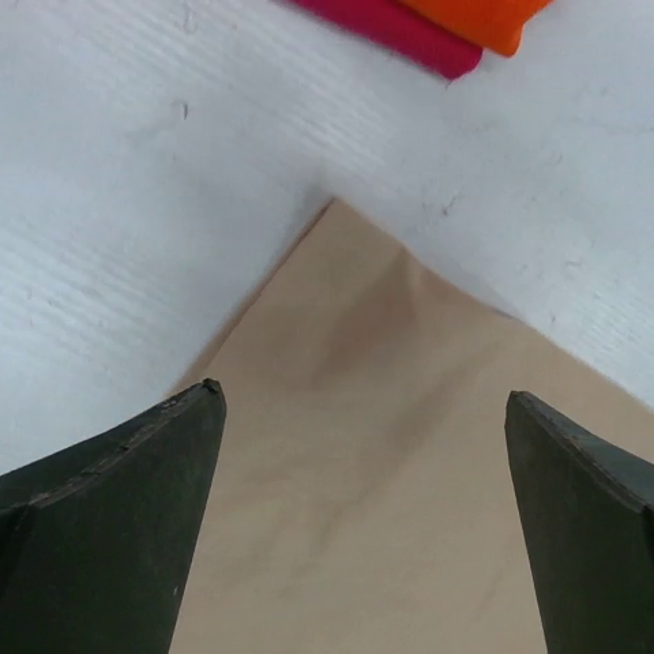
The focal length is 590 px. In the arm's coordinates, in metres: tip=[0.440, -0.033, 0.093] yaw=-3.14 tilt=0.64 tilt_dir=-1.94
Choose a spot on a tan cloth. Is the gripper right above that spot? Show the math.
Tan cloth: at (361, 559)
Spot straight below the gripper: (315, 318)
Error right in the picture ≈ 0.019 m
Error up in the picture ≈ -0.115 m
Picture right, in the arm's axes = (cos(yaw), sin(yaw)) = (cos(-3.14), sin(-3.14)) = (-1.000, -0.002)
Picture up, in the arm's axes = (-sin(yaw), cos(yaw)) = (0.002, -1.000)
Move = error right × picture right + error up × picture up = 0.019 × (-1.000, -0.002) + (-0.115) × (0.002, -1.000) = (-0.019, 0.115) m
Target = tip + move = (0.440, -0.033) + (-0.019, 0.115) = (0.421, 0.082) m
Distance to move = √((-0.019)² + 0.115²) = 0.117 m
Lined up (within 0.02 m)? 0.117 ≥ 0.02, so no
